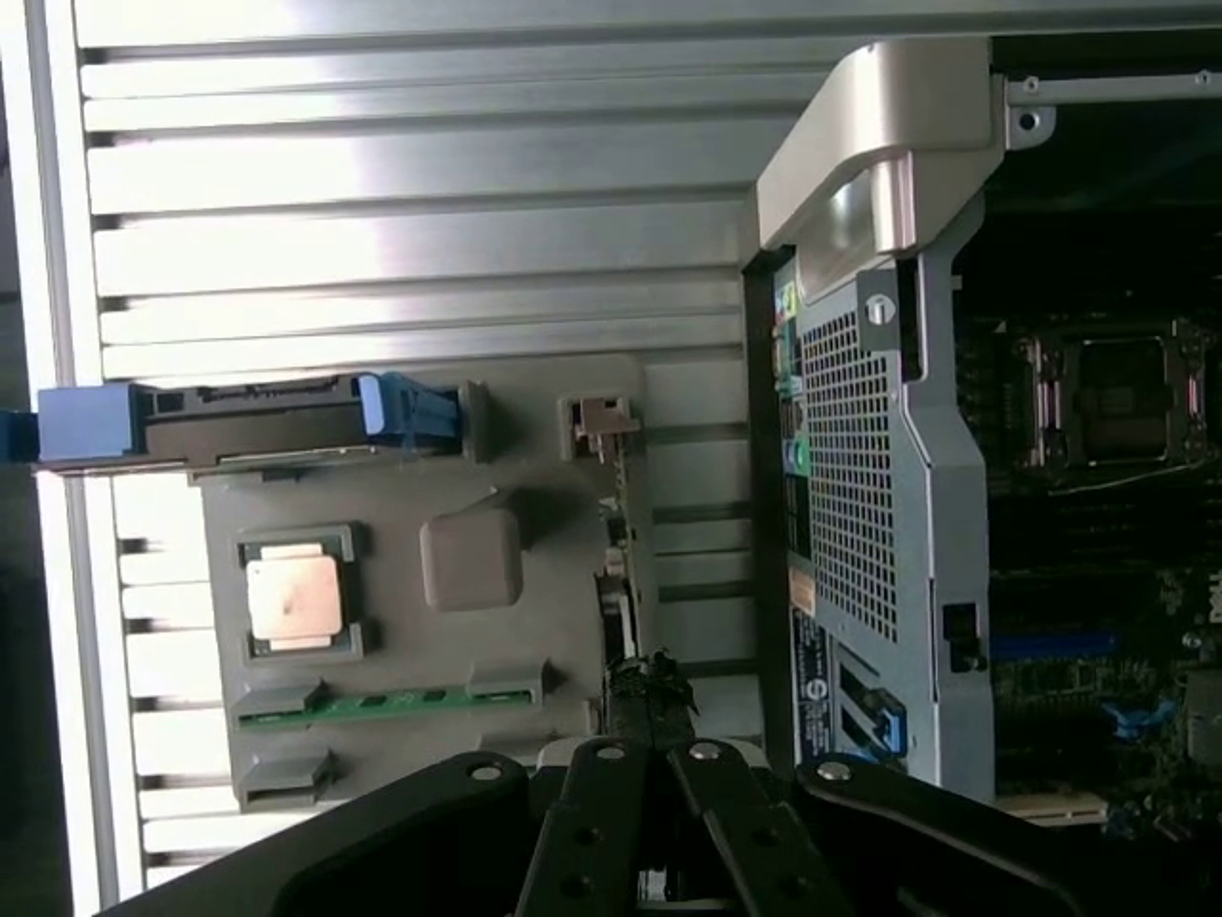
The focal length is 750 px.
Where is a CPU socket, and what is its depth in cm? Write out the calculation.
Location: (1117, 386)
Edges: (1031, 403), (1203, 398)
Span in the image = √((1203 - 1031)² + (403 - 398)²) = 172 px
True span ≈ 8.6 cm
Distance = focal length · true span / span in the image = 750 · 8.6 / 172 = 37.5 cm
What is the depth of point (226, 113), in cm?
36.6
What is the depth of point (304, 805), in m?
0.346
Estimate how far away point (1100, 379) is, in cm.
35.9
